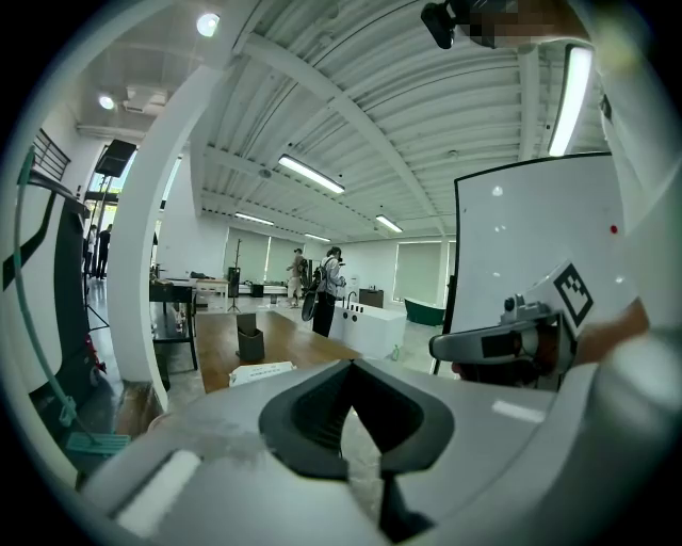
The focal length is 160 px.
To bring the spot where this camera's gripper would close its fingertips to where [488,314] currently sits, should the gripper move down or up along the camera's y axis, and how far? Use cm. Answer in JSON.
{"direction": "down", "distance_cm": 11.8}

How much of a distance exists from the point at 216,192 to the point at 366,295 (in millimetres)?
5205

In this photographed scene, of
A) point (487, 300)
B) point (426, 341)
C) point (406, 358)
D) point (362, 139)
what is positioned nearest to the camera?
point (487, 300)

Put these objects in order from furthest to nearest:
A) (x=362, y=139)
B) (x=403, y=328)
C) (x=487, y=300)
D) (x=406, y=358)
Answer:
(x=403, y=328) > (x=406, y=358) > (x=362, y=139) > (x=487, y=300)

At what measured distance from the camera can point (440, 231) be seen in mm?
4017

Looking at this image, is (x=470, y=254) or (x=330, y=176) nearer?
(x=470, y=254)

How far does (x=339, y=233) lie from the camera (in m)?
5.253

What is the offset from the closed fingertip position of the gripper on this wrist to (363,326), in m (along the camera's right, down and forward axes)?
(0.295, 0.713, 2.310)

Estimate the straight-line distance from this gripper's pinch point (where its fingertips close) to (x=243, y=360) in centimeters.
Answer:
58.6

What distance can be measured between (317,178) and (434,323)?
4.144 m

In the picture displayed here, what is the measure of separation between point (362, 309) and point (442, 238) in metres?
3.449

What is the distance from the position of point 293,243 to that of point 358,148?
12.235 ft

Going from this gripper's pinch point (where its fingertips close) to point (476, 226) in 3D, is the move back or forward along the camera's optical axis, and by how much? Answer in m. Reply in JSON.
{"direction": "forward", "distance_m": 0.551}

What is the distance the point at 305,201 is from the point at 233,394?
14.039 ft

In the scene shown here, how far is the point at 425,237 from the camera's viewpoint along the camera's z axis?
444.7cm

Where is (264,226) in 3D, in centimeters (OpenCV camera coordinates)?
(-256.0, -164.0, 475.3)

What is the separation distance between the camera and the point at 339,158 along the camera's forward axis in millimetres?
2152

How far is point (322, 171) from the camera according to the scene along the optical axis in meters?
2.513

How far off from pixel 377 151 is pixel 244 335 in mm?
2574

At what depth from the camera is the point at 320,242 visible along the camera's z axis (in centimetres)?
532.2

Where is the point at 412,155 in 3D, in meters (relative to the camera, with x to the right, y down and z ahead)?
(0.957, -1.711, 1.832)

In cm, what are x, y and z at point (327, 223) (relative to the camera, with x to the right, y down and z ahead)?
(-54.2, -176.4, 507.6)

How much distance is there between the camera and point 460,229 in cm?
73.0

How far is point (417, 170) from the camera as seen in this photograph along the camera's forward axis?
2118mm

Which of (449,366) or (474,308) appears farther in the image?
(449,366)

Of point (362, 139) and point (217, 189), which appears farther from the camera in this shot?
point (217, 189)

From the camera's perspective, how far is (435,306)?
3.838m
